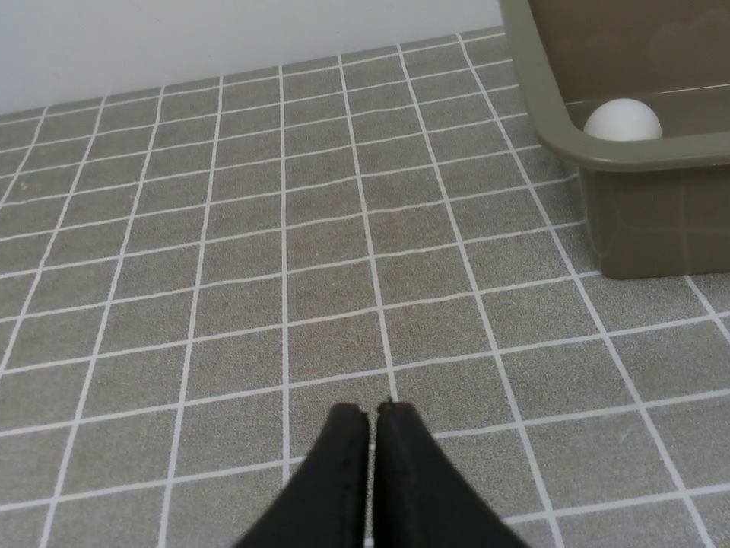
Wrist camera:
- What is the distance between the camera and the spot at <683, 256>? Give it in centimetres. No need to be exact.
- Around 31 cm.
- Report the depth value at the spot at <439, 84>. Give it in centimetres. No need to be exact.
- Around 51 cm.
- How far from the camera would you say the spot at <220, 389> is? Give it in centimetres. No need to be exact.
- Around 31 cm.
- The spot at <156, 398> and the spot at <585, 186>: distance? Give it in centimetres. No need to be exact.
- Around 21 cm.
